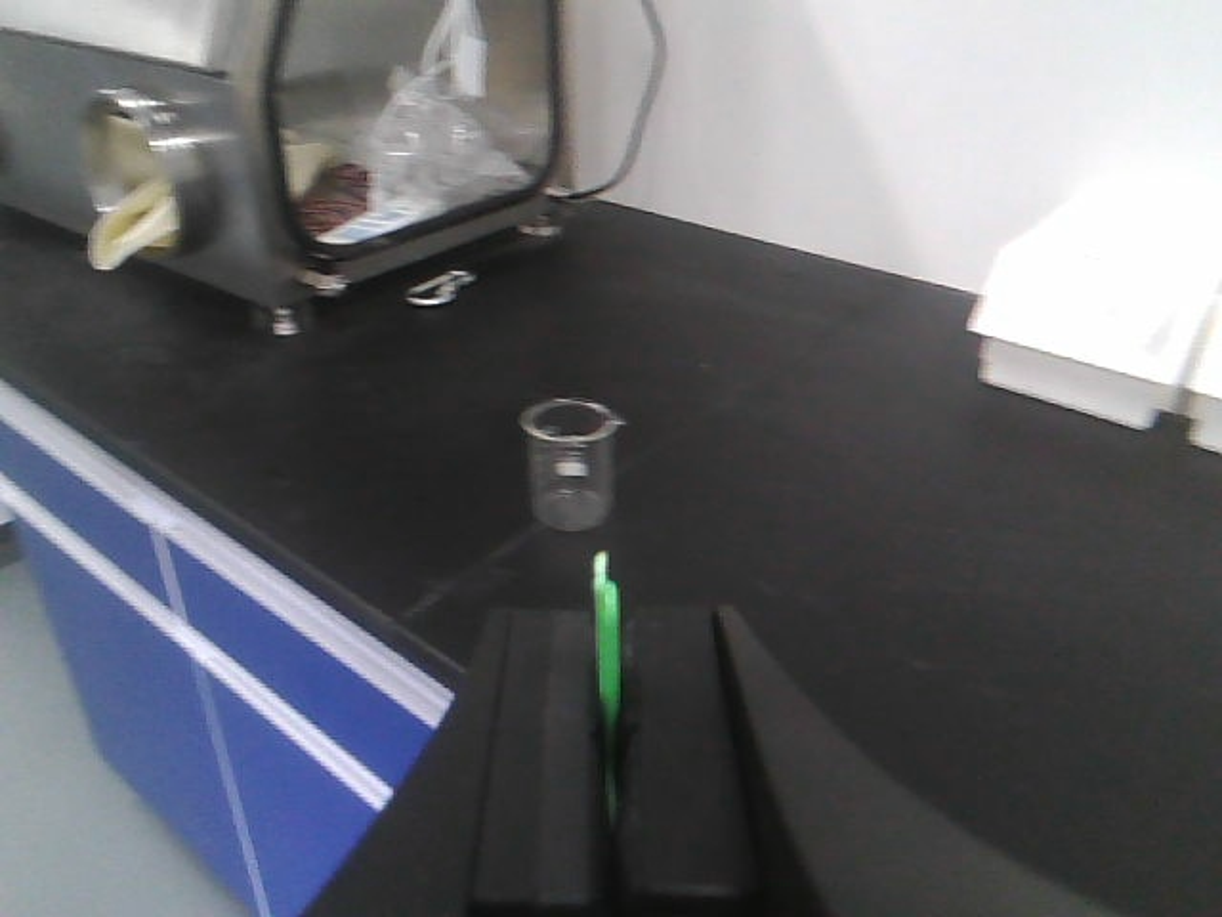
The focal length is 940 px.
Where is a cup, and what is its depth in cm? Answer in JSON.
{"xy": [569, 430], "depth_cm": 63.1}
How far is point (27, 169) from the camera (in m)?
1.030
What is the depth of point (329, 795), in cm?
79.5
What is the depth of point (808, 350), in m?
0.885
